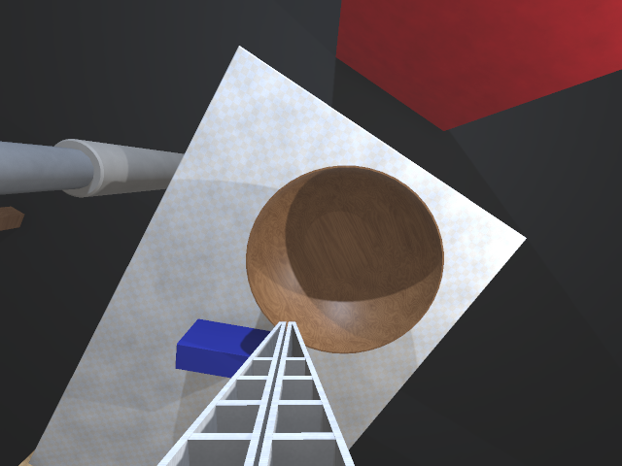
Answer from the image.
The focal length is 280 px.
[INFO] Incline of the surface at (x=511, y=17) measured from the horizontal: 90 degrees
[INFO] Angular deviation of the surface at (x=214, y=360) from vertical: 90 degrees
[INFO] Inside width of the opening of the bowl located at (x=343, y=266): 24.9 centimeters
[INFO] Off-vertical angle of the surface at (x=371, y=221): 51 degrees
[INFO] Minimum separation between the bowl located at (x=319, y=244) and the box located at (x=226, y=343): 7.1 centimeters
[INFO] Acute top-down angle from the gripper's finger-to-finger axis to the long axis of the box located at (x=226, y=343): 9 degrees
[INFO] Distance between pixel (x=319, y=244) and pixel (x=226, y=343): 21.8 centimeters
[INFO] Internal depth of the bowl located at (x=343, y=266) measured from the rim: 10.4 centimeters
